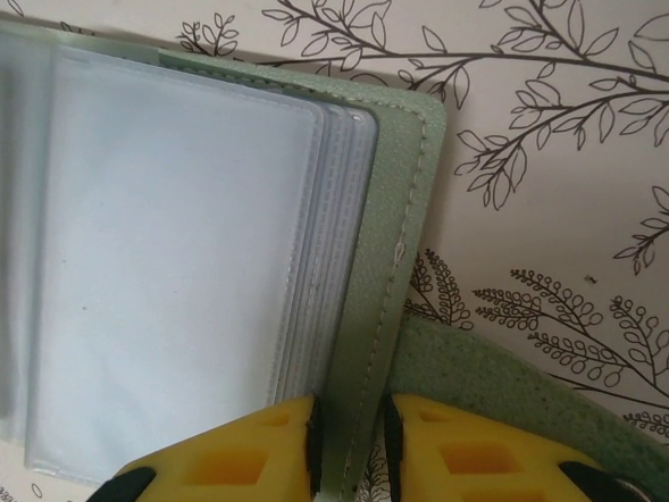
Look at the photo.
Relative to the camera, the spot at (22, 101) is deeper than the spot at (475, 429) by 2.3 cm.
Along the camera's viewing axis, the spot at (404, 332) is 8.9 cm out.
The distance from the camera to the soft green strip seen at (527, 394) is 8.4 cm.
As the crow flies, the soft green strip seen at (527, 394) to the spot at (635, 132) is 5.1 cm.
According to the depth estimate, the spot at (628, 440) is 8.1 cm from the camera.
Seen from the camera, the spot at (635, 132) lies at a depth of 7.3 cm.
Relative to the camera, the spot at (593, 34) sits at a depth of 7.2 cm.
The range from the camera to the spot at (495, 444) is 7.0 cm.
